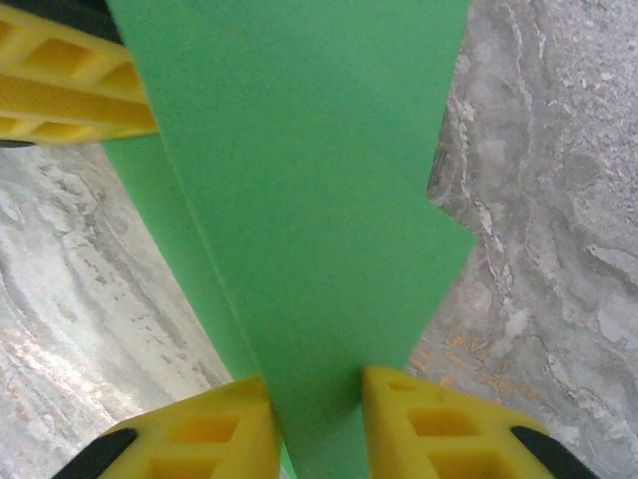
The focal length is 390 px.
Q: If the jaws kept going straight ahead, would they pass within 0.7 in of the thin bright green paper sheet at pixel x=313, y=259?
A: no
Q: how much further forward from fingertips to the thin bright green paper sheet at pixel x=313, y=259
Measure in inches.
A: Around 0.3 in forward.
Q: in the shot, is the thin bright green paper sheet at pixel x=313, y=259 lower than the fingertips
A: No.
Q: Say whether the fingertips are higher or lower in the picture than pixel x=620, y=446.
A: The fingertips are higher in the picture.
